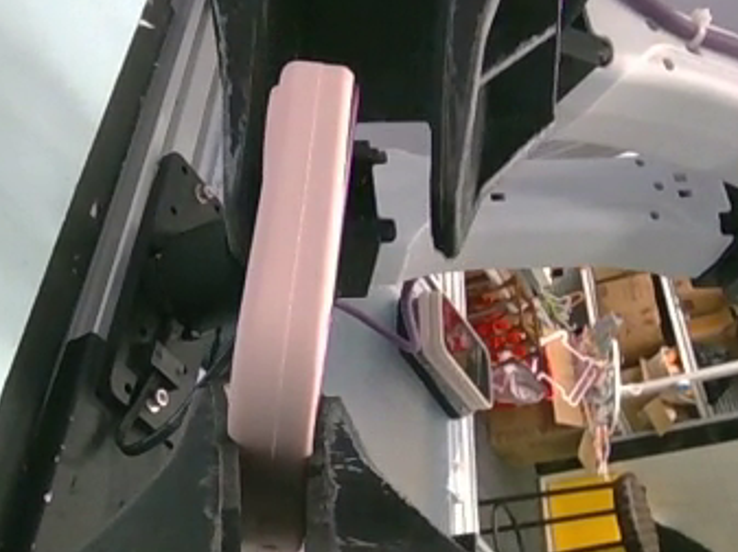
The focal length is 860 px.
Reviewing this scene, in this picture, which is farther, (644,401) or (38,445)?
(644,401)

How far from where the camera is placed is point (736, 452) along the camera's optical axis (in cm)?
434.8

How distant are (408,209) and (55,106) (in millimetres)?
214

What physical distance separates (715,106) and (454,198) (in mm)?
260

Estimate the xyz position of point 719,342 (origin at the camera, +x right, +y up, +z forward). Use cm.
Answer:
(171.0, -33.1, 435.4)

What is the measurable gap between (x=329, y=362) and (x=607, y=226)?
318 mm

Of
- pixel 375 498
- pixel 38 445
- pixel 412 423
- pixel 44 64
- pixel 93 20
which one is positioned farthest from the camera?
pixel 412 423

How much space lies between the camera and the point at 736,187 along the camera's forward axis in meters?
0.431

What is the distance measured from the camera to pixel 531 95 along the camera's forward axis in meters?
0.210

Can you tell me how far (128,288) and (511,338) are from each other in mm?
3304

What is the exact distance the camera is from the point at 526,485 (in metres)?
4.061

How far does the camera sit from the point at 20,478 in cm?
38.6

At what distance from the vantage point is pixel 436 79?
0.164 metres

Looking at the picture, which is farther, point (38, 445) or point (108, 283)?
point (108, 283)

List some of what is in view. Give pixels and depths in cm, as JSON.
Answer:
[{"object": "pink case", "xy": [292, 257], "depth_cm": 11.4}]

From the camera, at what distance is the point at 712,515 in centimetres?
437.0

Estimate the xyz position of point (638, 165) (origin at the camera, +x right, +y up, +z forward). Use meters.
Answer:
(0.143, 0.059, 0.475)

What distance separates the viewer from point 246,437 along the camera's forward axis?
4.33 inches
